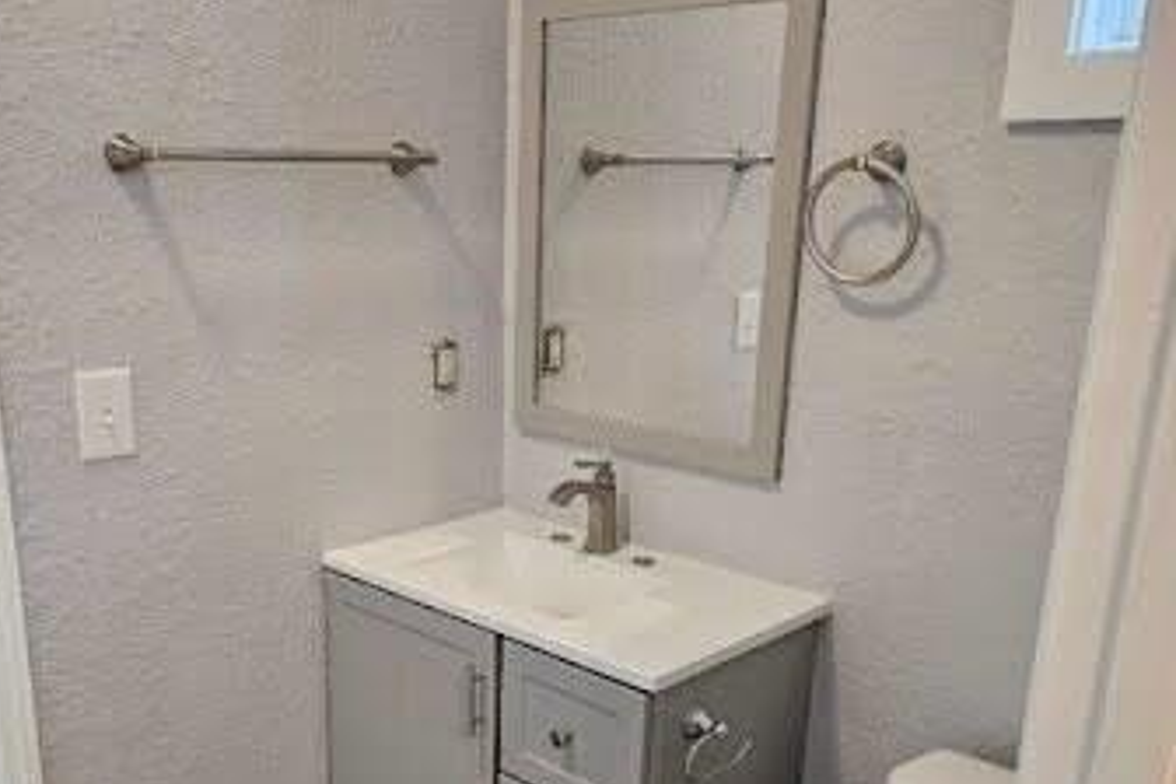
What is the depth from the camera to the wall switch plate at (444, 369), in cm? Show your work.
Opposite edges: (444, 337), (444, 395)
Actual size across the view ≈ 11.3 cm
Size in the image = 395 − 337 = 58 px
Focal length ≈ 1200 px
Distance from the camera = focal length × actual size ÷ size in the image = 1200 × 11.3 ÷ 58 = 233.8 cm
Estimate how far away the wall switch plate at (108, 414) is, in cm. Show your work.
Opposite edges: (100, 367), (109, 461)
Actual size across the view ≈ 14.3 cm
Size in the image = √((109 − 100)² + (461 − 367)²) = 94 px
Distance from the camera = focal length × actual size ÷ size in the image = 1200 × 14.3 ÷ 94 = 182.6 cm
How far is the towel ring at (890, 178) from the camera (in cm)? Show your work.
Opposite edges: (874, 142), (873, 288)
Actual size across the view ≈ 21.6 cm
Size in the image = √((874 − 873)² + (288 − 142)²) = 146 px
Distance from the camera = focal length × actual size ÷ size in the image = 1200 × 21.6 ÷ 146 = 177.5 cm
